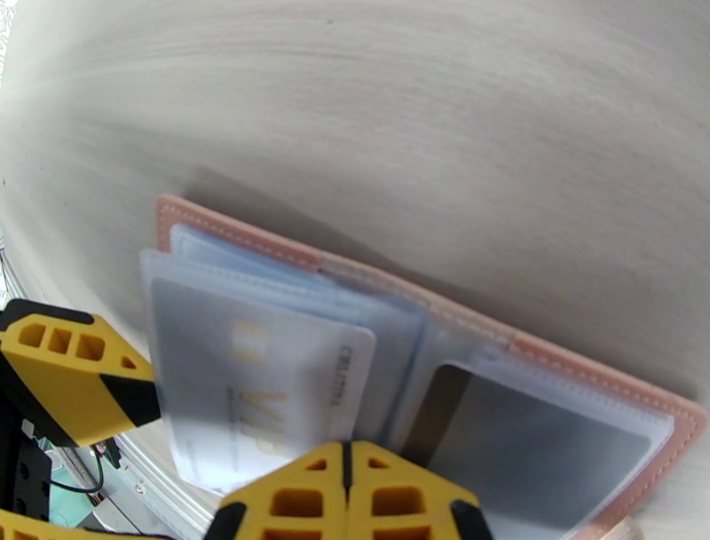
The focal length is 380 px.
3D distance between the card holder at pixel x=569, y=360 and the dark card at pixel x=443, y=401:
0.028 m
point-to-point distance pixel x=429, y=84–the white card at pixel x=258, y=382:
0.074 m
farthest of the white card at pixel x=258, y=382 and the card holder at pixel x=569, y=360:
the white card
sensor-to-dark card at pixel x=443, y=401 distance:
0.074 m
